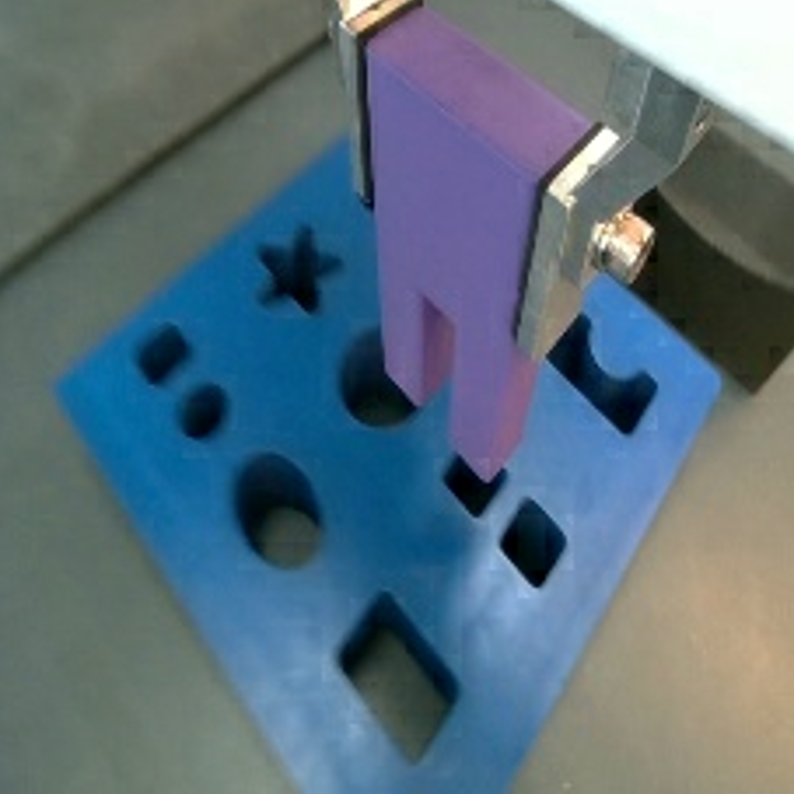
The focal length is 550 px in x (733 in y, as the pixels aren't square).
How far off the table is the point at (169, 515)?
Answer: 4.9 cm
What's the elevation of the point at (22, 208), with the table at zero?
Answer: 2.1 cm
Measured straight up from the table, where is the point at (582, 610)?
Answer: 4.8 cm
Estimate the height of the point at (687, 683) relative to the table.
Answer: 0.0 cm
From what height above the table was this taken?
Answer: 27.2 cm
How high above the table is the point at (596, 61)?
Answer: 0.0 cm
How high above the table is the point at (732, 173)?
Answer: 2.7 cm
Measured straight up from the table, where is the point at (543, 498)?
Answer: 4.8 cm
